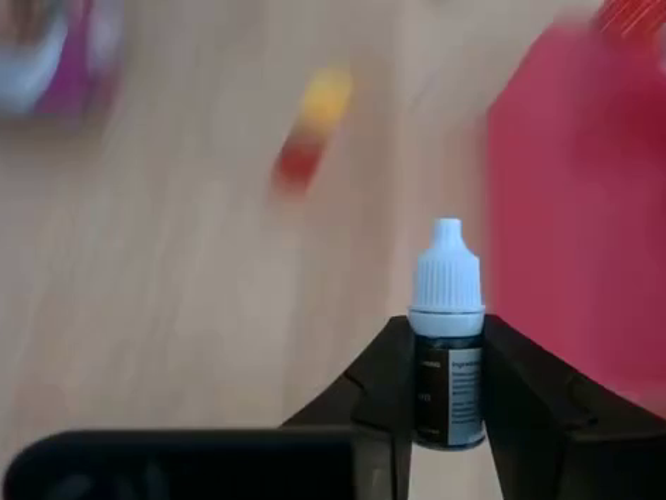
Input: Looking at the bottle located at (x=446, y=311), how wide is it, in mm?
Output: Approximately 14 millimeters
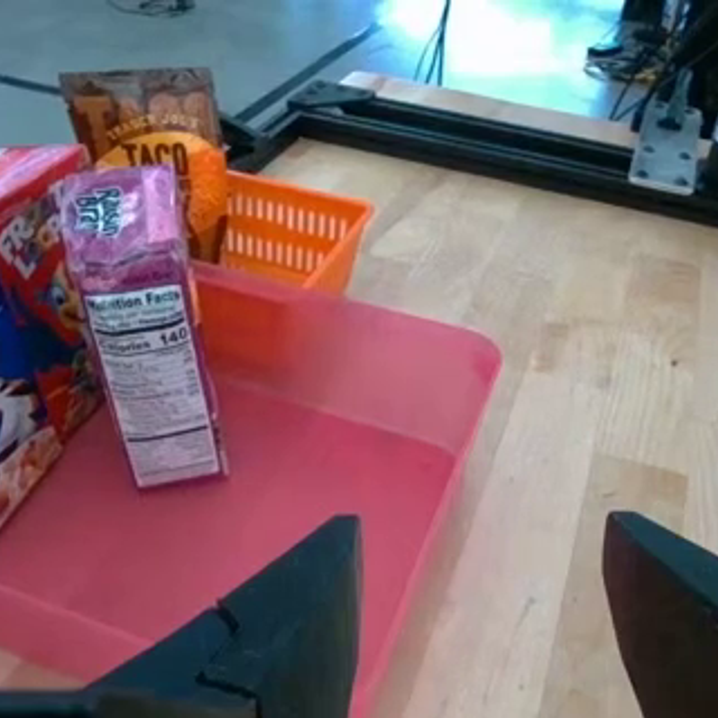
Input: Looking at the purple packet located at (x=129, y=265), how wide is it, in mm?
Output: Approximately 35 millimeters
